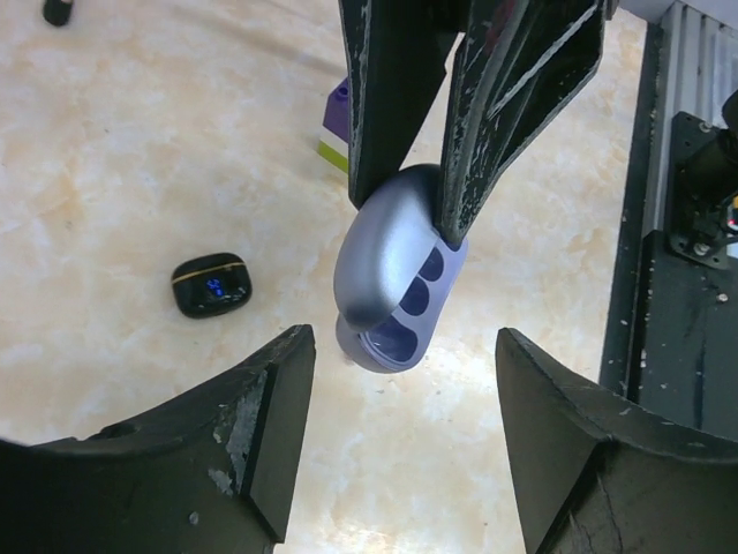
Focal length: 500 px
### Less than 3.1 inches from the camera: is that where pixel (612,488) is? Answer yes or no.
yes

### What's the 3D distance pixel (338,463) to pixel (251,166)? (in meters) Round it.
0.25 meters

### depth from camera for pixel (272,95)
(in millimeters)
460 millimeters

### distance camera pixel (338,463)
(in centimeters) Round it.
35 centimeters

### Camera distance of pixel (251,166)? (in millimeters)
428 millimeters

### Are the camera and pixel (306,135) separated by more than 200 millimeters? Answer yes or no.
yes

